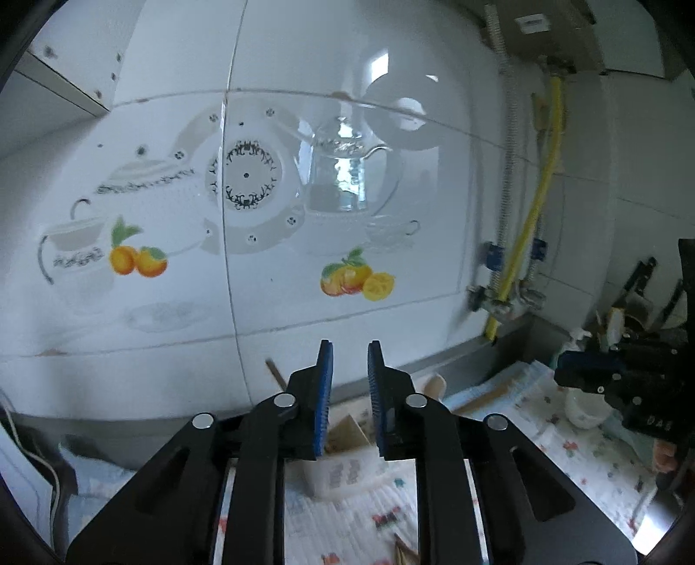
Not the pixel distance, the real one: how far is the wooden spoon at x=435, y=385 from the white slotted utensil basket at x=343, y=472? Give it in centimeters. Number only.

16.6

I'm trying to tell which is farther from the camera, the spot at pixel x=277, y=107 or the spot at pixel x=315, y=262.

spot at pixel x=315, y=262

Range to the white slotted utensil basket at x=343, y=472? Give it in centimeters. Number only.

23.9

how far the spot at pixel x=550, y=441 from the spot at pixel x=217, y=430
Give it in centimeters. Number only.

53.5

